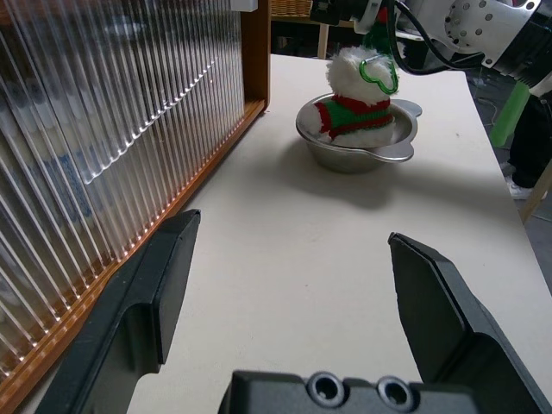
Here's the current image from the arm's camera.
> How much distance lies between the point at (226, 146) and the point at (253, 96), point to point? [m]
approximately 0.117 meters
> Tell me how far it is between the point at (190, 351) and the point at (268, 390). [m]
approximately 0.152 meters
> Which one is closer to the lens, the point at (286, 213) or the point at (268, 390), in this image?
the point at (268, 390)
